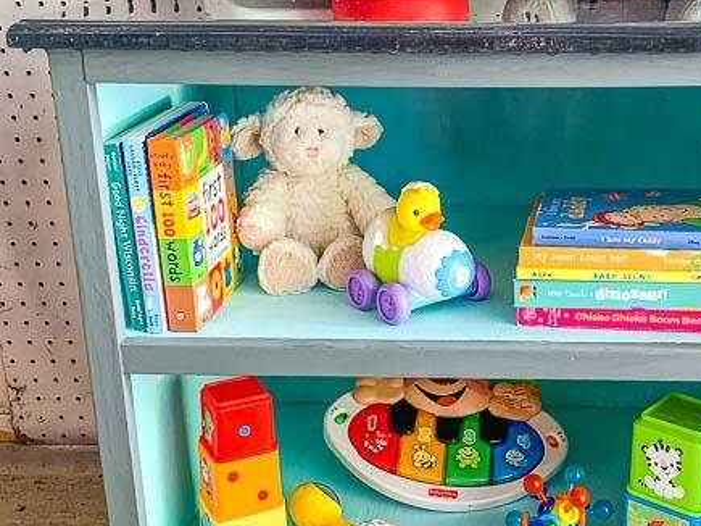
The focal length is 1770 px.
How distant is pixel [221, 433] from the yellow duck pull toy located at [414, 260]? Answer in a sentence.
Taking depth into account, the yellow duck pull toy located at [414, 260] and pixel [221, 433] are 0.8 ft apart.
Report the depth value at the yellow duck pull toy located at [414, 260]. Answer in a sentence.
The photo places the yellow duck pull toy located at [414, 260] at a depth of 5.1 ft.
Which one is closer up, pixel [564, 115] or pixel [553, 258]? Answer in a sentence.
In the comparison between pixel [564, 115] and pixel [553, 258], the closer to the camera is pixel [553, 258].
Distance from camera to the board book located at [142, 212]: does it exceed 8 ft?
no
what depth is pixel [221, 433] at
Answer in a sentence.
Measured from the camera, pixel [221, 433] is 5.2 ft away.
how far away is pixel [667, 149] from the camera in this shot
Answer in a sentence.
Seen from the camera, pixel [667, 149] lies at a depth of 6.0 ft.
